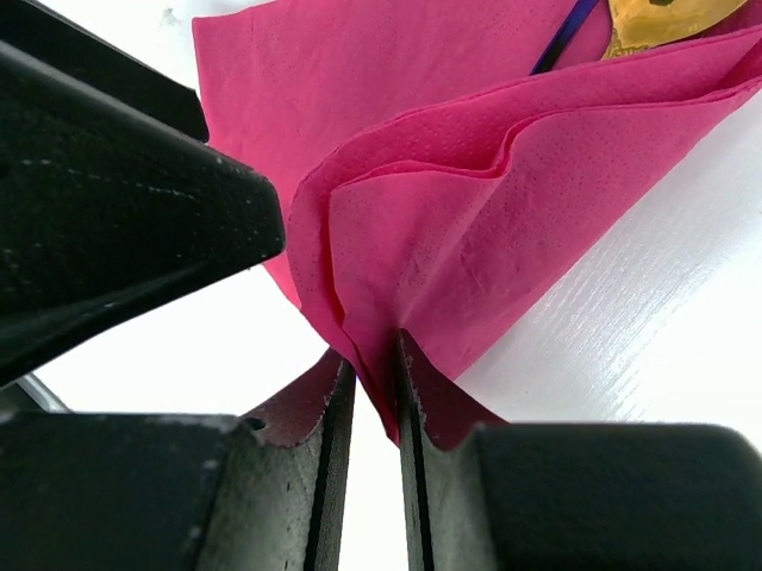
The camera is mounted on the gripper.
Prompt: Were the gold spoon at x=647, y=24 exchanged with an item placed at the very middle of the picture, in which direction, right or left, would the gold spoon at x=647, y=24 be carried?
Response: Left

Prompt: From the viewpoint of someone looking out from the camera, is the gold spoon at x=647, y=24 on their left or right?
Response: Right

